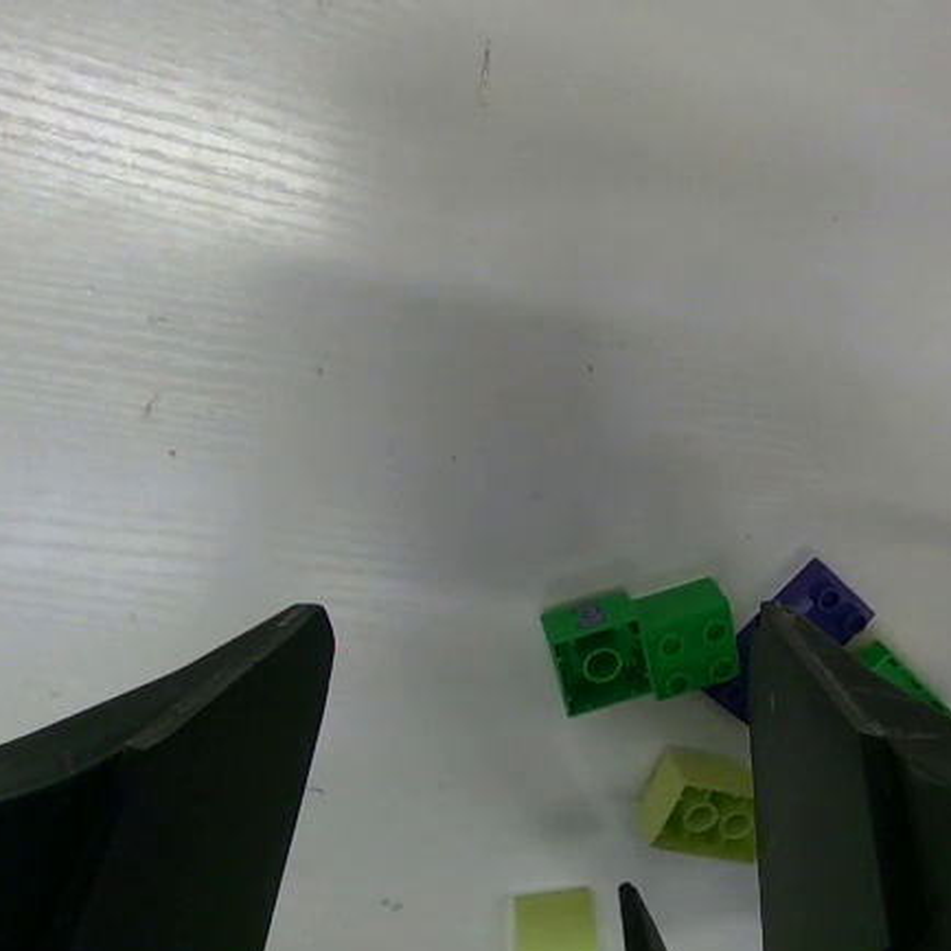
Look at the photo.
Is the gap between the fingertips and the purple lego at (818, 592) smaller than 0.3 m? Yes or no?
Answer: yes
